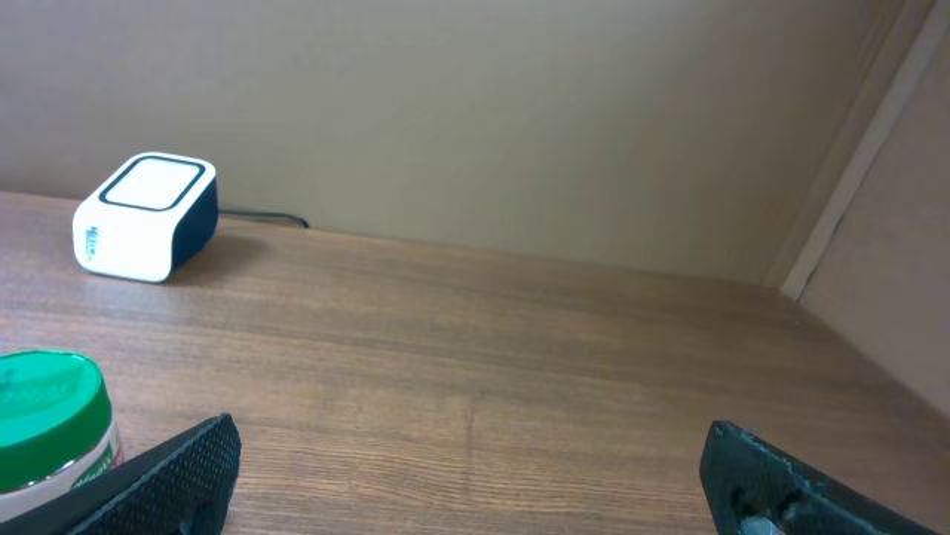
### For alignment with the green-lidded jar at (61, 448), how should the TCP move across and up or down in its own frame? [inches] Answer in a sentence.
Aligning the claw with the green-lidded jar at (61, 448) in the gripper frame takes 7 inches to the left and 3 inches down.

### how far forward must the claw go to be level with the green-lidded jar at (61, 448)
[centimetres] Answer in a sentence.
Moving straight along its axis, the tool tip reaches the level of the green-lidded jar at (61, 448) after 8 centimetres.

